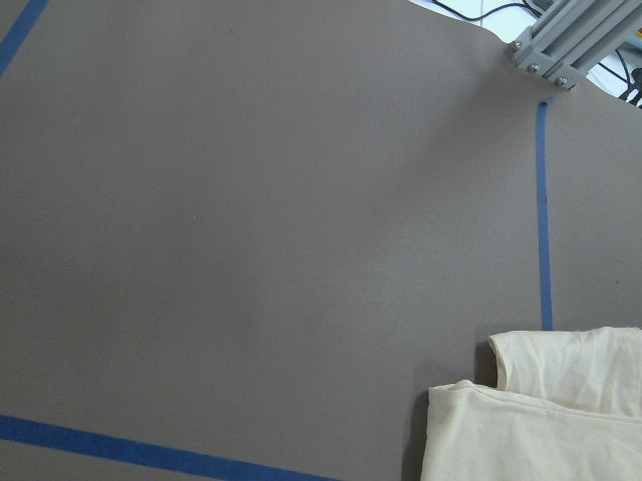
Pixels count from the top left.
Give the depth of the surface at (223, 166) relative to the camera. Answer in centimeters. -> Around 30 cm.
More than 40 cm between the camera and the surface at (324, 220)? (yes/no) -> No.
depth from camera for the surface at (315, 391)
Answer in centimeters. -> Around 27 cm.
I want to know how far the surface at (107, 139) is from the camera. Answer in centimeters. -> Around 28 cm.
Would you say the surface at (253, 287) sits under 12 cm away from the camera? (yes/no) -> No.
